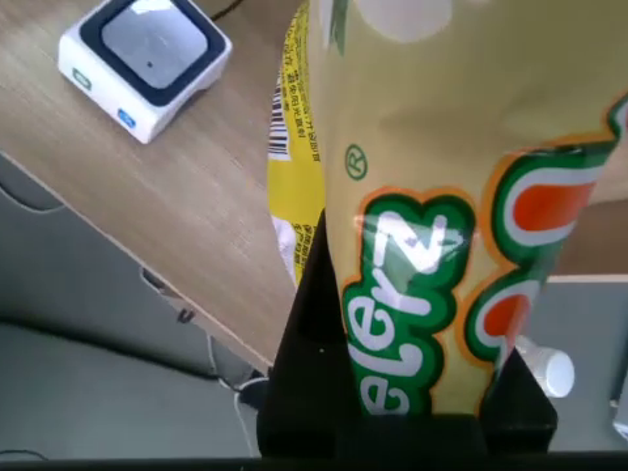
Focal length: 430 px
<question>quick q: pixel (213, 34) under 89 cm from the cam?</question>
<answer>Yes</answer>
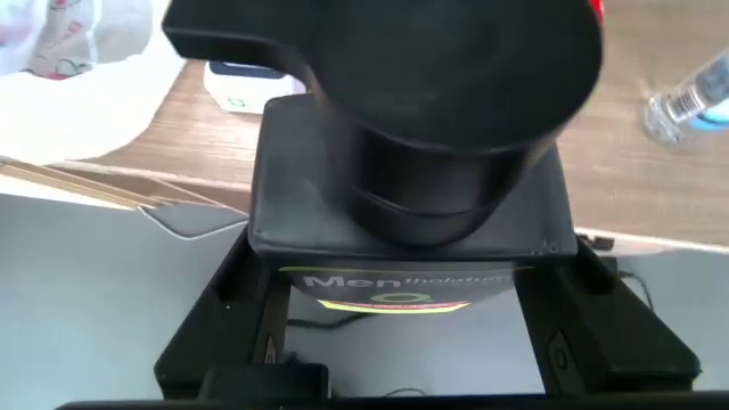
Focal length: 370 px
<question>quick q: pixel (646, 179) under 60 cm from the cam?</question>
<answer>Yes</answer>
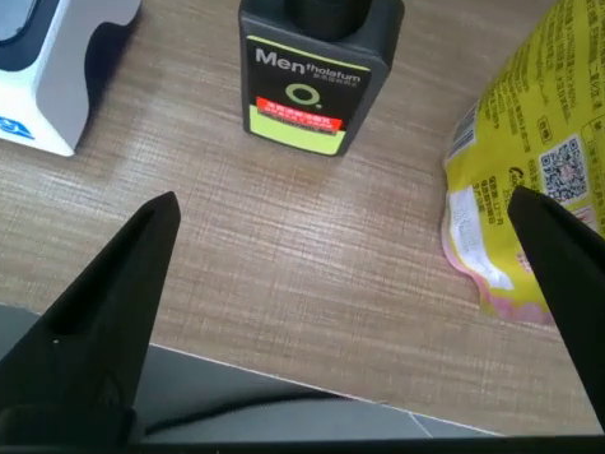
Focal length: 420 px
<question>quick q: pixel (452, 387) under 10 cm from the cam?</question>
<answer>No</answer>
